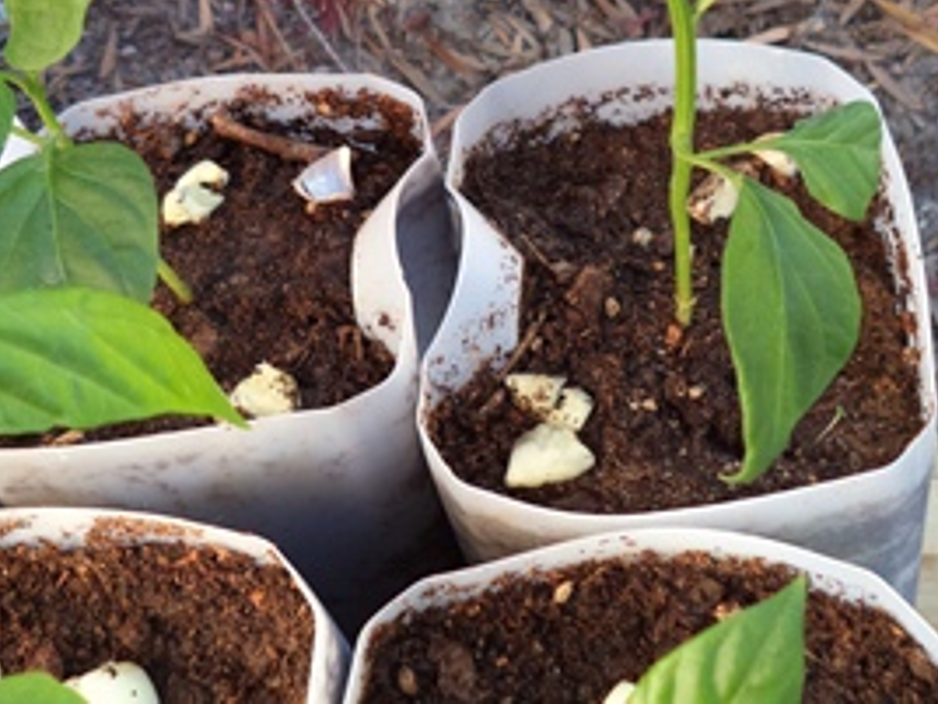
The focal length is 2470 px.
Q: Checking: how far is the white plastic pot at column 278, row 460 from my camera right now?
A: 0.552 metres
